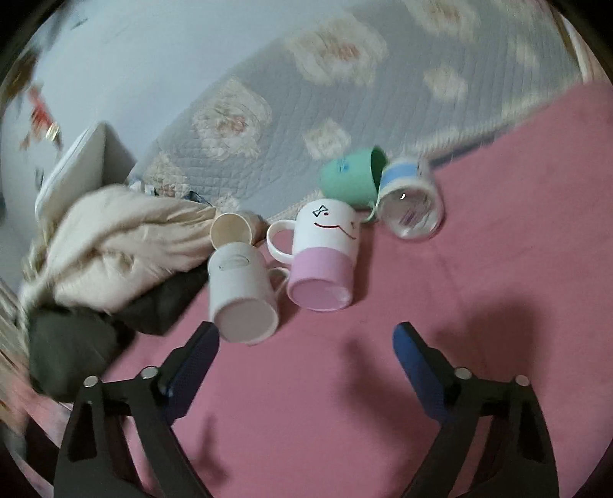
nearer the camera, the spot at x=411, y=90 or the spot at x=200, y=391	the spot at x=200, y=391
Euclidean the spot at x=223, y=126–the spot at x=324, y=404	0.566 meters
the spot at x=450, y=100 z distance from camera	0.321 meters
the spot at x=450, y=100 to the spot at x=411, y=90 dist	0.083 meters
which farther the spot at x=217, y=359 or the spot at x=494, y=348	the spot at x=217, y=359
